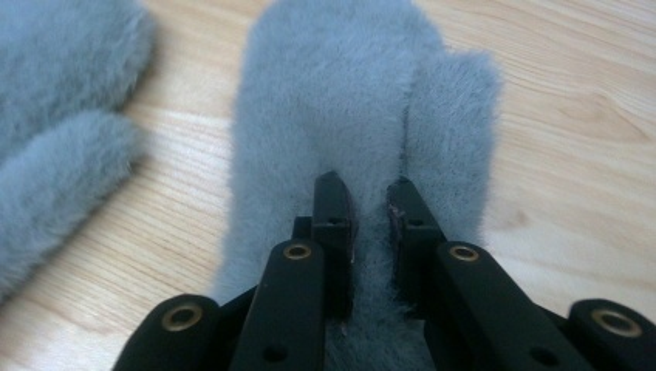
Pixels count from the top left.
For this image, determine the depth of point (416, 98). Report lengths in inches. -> 4.6 in
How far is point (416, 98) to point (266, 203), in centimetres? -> 6.3 cm
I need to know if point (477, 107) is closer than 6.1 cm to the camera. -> No
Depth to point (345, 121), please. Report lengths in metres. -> 0.113 m
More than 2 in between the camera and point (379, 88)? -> Yes
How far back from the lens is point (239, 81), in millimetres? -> 150 mm
